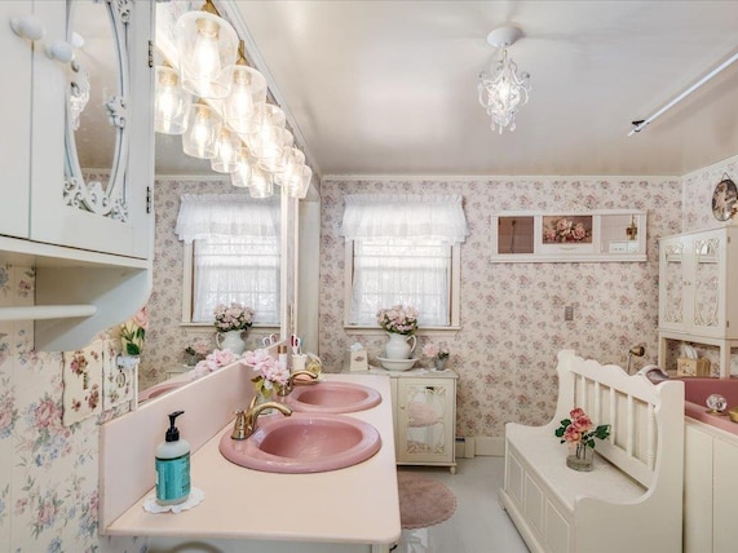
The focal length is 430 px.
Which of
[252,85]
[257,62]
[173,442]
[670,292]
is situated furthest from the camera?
[670,292]

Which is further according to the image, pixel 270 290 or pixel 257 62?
pixel 270 290

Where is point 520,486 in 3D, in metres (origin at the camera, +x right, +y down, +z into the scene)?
(0.86, 1.19, 2.45)

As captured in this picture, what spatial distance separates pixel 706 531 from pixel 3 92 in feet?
8.05

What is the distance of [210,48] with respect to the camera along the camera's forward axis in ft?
3.56

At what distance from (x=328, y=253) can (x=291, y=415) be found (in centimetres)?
222

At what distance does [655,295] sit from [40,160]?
4124 mm

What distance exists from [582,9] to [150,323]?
170cm

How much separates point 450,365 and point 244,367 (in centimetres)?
217

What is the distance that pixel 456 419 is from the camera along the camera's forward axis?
11.7ft

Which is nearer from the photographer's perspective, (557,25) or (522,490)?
(557,25)

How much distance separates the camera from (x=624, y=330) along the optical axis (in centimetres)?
356

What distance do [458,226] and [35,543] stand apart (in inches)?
126

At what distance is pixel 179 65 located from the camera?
3.74 feet

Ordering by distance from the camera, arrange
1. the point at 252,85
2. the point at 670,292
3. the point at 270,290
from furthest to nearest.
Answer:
the point at 670,292
the point at 270,290
the point at 252,85

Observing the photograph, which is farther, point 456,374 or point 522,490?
point 456,374

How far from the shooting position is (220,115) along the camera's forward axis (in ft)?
4.70

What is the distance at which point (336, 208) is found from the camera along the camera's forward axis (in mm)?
3661

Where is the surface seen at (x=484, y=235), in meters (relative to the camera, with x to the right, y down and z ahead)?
(0.97, -0.34, 3.63)

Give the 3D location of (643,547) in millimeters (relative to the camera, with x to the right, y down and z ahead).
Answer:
(1139, 1126, 1792)

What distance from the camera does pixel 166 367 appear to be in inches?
48.5

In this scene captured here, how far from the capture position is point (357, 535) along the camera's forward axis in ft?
2.93

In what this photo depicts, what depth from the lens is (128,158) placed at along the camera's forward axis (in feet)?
2.26
